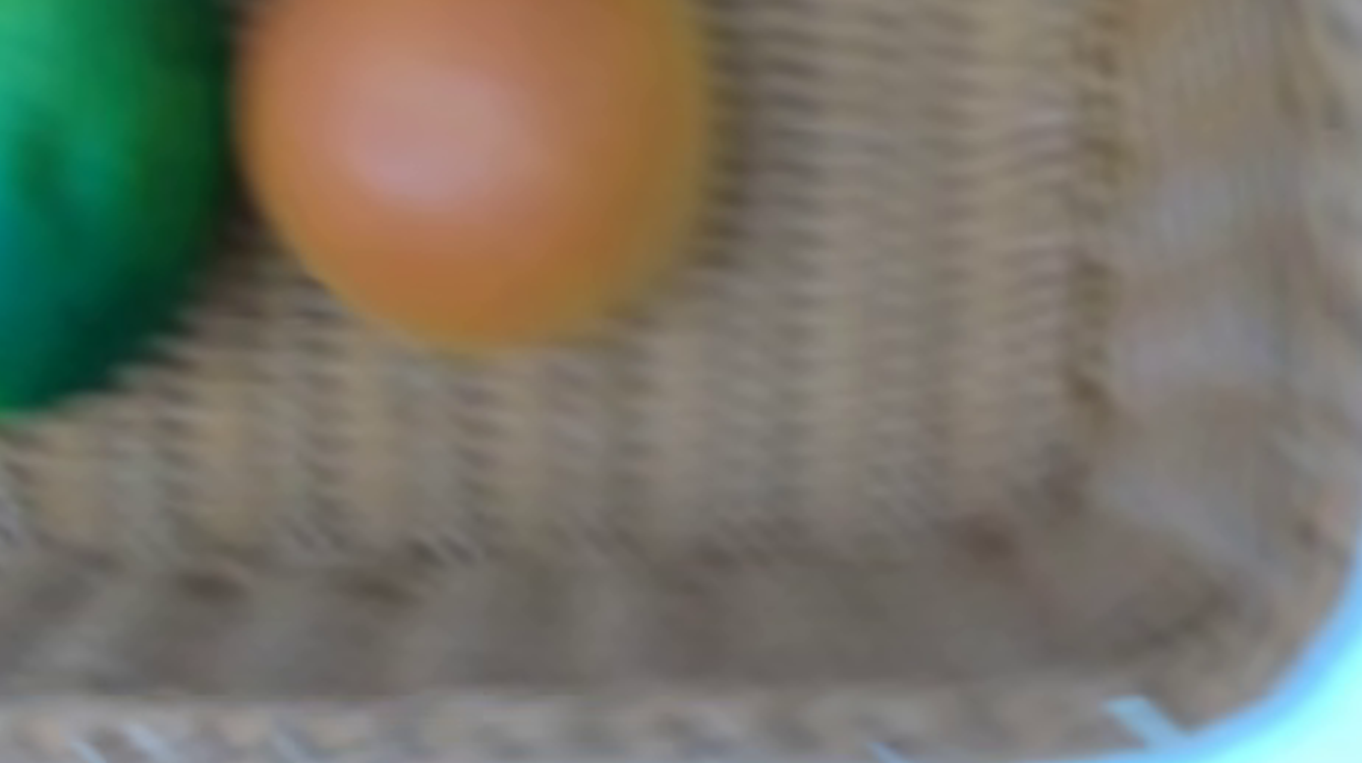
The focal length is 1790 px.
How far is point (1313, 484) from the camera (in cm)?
24.5
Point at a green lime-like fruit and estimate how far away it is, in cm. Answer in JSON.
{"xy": [72, 57], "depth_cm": 24.4}
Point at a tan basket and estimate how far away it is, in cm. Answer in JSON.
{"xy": [974, 469], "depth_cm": 30.5}
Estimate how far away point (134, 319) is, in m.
0.268
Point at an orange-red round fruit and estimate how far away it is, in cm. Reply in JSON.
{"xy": [479, 116], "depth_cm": 25.0}
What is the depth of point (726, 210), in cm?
30.1
